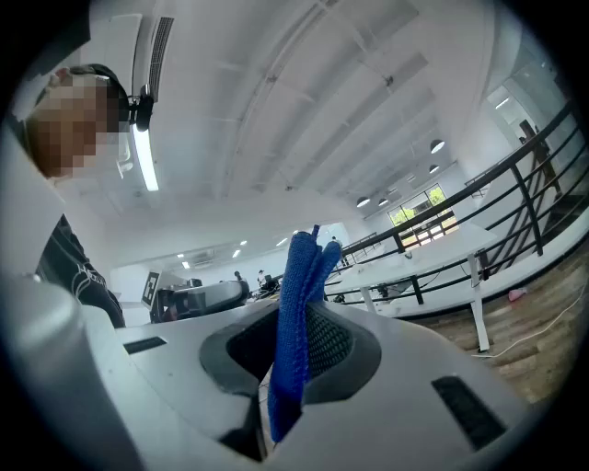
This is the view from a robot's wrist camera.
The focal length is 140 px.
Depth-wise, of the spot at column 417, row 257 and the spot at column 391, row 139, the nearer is the spot at column 417, row 257.
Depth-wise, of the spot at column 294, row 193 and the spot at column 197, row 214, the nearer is the spot at column 197, row 214.
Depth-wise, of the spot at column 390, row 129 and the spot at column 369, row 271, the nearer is the spot at column 369, row 271.
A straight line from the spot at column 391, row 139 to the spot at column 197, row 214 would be twenty-two feet long.
